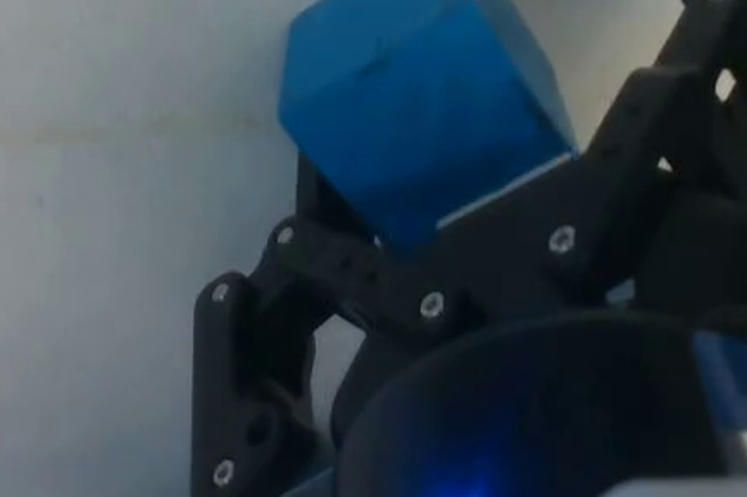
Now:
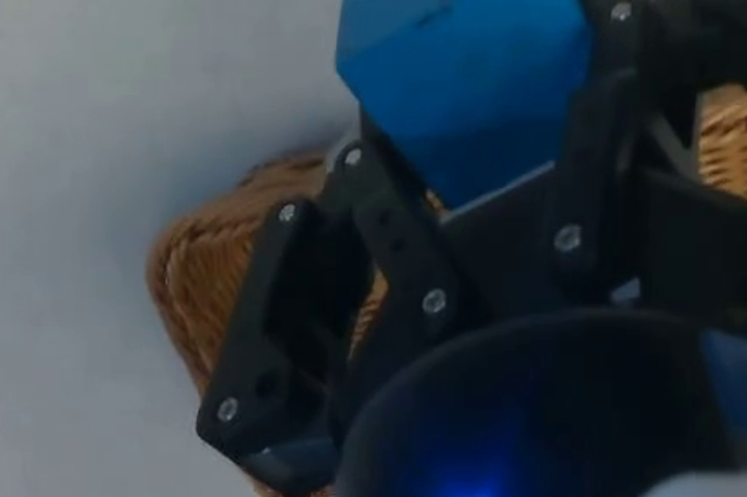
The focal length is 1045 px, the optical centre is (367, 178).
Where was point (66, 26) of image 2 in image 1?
[12, 315]
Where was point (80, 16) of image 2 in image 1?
[30, 304]
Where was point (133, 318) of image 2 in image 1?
out of view
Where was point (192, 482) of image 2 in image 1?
out of view
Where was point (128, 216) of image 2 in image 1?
out of view
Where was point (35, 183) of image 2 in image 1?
out of view
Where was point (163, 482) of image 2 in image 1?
out of view
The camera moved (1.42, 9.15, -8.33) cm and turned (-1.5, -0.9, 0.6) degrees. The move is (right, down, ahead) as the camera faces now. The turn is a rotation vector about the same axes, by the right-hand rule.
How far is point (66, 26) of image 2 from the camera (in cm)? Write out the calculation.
Match in image 1: (12, 315)
Lens distortion: small
Corrected for the turn = (12, 315) rotated by (1.5, 0.9, -0.6) degrees = (33, 290)
Disparity in y = 290 - 26 = 264 px
Pixels from centre = 290 - 178 = 112 px
Depth = (focal length * move down - pixels from centre * move ahead) / disparity = (1045 * 9.15 - 112 * (-8.33)) / 264 = (9561.75 - (-932.96)) / 264 = 10494.71 / 264 = 39.8 cm
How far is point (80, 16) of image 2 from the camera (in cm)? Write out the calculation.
Match in image 1: (30, 304)
Lens distortion: small
Corrected for the turn = (30, 304) rotated by (1.5, 0.9, -0.6) degrees = (50, 279)
Disparity in y = 279 - 16 = 263 px
Pixels from centre = 279 - 178 = 101 px
Depth = (focal length * move down - pixels from centre * move ahead) / disparity = (1045 * 9.15 - 101 * (-8.33)) / 263 = (9561.75 - (-841.33)) / 263 = 10403.08 / 263 = 39.6 cm
